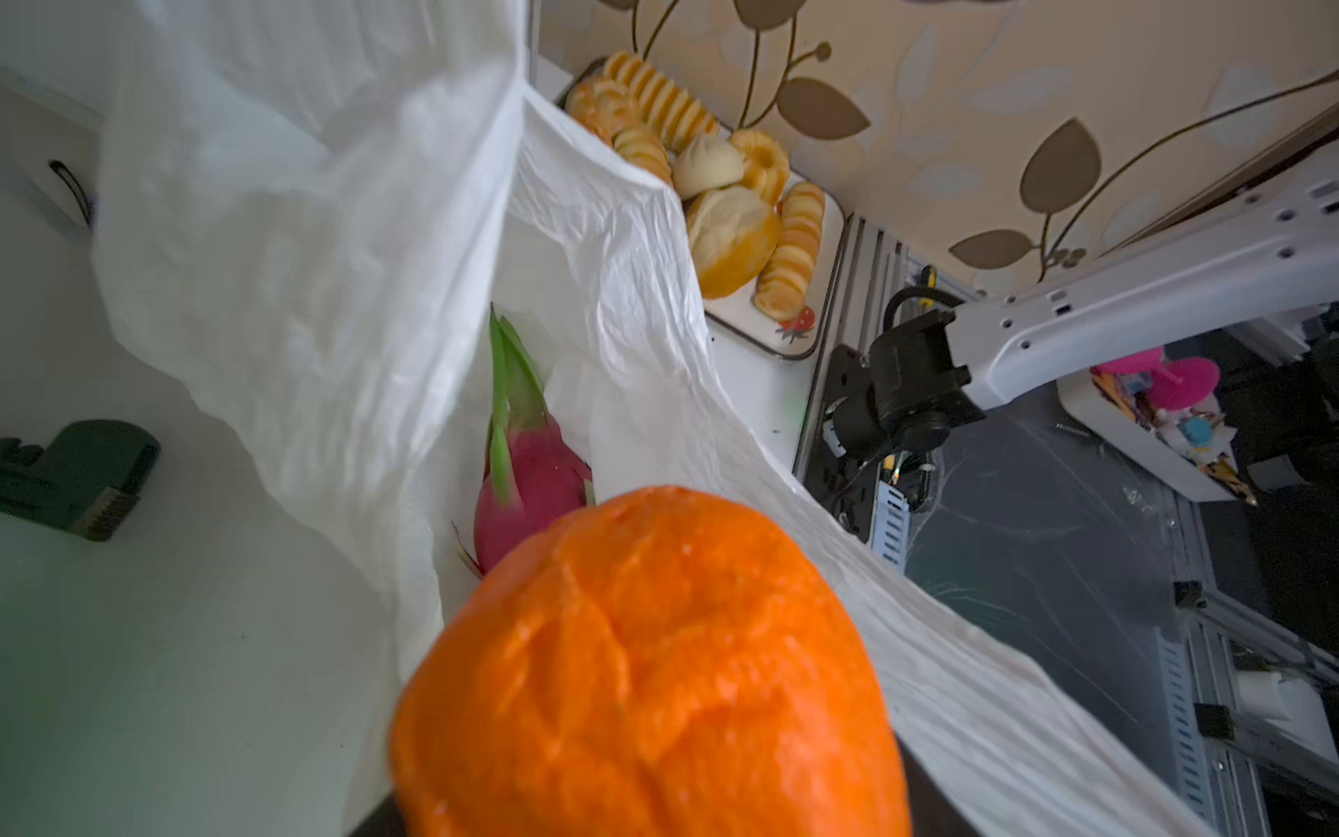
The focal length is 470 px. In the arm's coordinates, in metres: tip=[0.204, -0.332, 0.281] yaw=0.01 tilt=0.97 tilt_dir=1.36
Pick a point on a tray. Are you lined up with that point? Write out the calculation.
Tray: pixel (788, 341)
Where the gripper would land, going straight down: (545, 677)
Gap right in the image ~ 0.217 m
Gap up in the image ~ 0.294 m
Image right, in the arm's axes = (cos(yaw), sin(yaw)) = (cos(0.01), sin(0.01)) = (1.000, 0.010)
Image up, in the arm's axes = (-sin(yaw), cos(yaw)) = (-0.010, 1.000)
Move = gap right * image right + gap up * image up = 0.217 * (1.000, 0.010) + 0.294 * (-0.010, 1.000) = (0.214, 0.296) m
New position = tip + move = (0.204, -0.332) + (0.214, 0.296) = (0.418, -0.036) m
Distance to move = sqrt(0.214**2 + 0.296**2) = 0.365 m
Lined up (within 0.02 m)? 0.365 >= 0.02, so no
